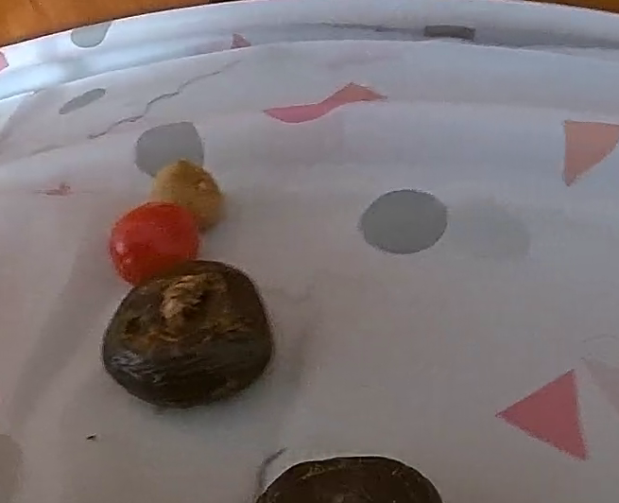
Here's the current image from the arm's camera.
Camera distance of the spot at column 50, row 335, in cm? Roughly is fine.
Answer: About 18cm
How much more distant than the spot at column 593, row 233 is the spot at column 8, row 131, in cm? Roughly is fine.
Answer: About 14cm
Which of the two, the spot at column 91, row 114 or the spot at column 300, row 447, is further from the camera?
Answer: The spot at column 91, row 114
Tell me which of the spot at column 338, row 81 and the spot at column 267, row 351 is more distant from the lens.
Answer: The spot at column 338, row 81
So how far is the spot at column 267, row 351 from the spot at column 338, row 81, in cm? Roughly is fine.
Answer: About 17cm
